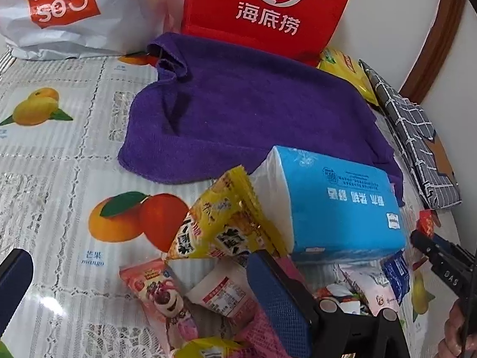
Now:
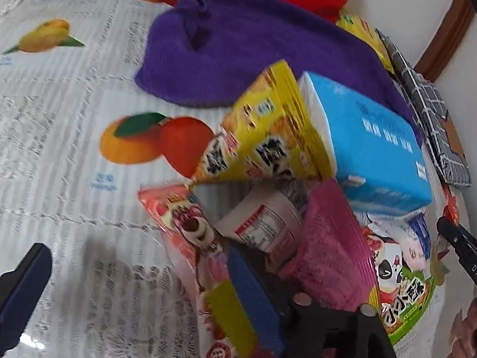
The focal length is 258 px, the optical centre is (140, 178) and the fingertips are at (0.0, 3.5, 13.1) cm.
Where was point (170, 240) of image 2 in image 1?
[146, 309]
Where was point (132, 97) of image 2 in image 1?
[116, 176]
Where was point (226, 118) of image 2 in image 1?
[193, 208]
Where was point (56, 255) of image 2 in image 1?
[55, 319]
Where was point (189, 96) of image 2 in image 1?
[166, 176]
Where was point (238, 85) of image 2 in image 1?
[210, 161]
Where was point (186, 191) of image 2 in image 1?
[162, 265]
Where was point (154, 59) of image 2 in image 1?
[134, 140]
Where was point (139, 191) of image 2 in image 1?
[120, 271]
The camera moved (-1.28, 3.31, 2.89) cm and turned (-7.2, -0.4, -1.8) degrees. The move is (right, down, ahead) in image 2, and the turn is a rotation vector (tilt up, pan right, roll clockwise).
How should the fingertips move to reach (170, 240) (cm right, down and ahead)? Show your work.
Match in image 1: (146, 309)
Lens distortion: too large to triangulate
Depth ≈ 13.7 cm
Right of the camera ≈ 1.7 cm
Down from the camera ≈ 3.4 cm
Offset = (right, down, depth) - fingertips = (1.7, 3.4, 13.7) - (0.0, 3.5, 13.1) = (1.7, -0.1, 0.6) cm
Would the fingertips close on that exact spot? maybe
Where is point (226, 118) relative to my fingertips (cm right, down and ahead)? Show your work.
Match in image 1: (193, 208)
Lens distortion: small
With the camera's turn undone = (193, 208) rotated by (7.2, 0.4, 1.8) degrees = (194, 177)
Parallax in y = 177 - 118 = 59 px
Pixels from centre = 177 - 178 = -1 px
Depth = (focal length × move down - pixels from centre × move ahead) / parallax = (258 × 3.31 - (-1) × 2.89) / 59 = (853.98 - (-2.89)) / 59 = 856.87 / 59 = 14.5 cm
Right of the camera ≈ 5.2 cm
Down from the camera ≈ -3.5 cm
Offset = (right, down, depth) - fingertips = (5.2, -3.5, 14.5) - (0.0, 3.5, 13.1) = (5.2, -7.0, 1.4) cm
Would the fingertips close on that exact spot? no
